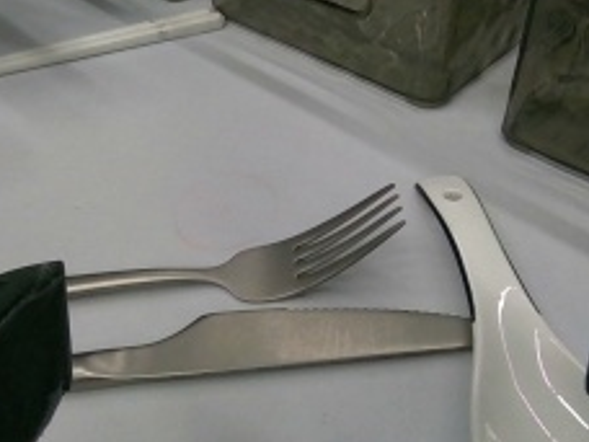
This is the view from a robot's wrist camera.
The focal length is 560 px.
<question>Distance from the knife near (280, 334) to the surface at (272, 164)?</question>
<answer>roughly 0.079 meters</answer>
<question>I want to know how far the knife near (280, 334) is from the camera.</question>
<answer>roughly 0.167 meters</answer>
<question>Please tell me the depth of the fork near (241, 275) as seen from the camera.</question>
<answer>roughly 0.185 meters</answer>
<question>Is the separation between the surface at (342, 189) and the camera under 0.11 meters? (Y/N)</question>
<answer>N</answer>
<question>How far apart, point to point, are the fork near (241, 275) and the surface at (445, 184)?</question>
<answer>roughly 0.076 meters</answer>
